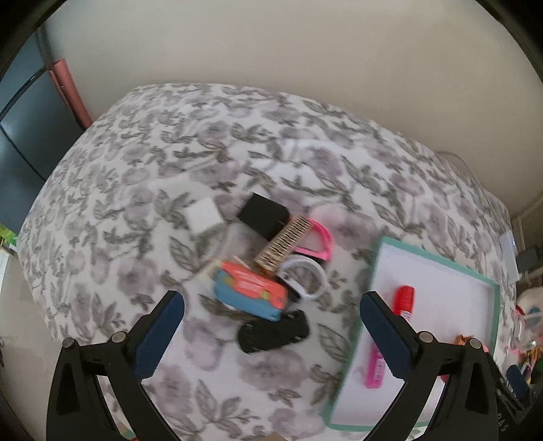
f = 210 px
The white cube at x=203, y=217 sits 24.2 centimetres from the camera.
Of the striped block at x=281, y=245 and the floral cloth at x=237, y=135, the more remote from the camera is the floral cloth.
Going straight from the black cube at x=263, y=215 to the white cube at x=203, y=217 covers 7.3 centimetres.
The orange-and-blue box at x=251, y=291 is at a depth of 19.0 centimetres.
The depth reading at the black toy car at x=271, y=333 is 18.8 centimetres.
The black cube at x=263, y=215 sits 23.4 centimetres from the camera.
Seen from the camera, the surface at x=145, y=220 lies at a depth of 26.8 centimetres.
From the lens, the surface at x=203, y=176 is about 28.4 centimetres away.
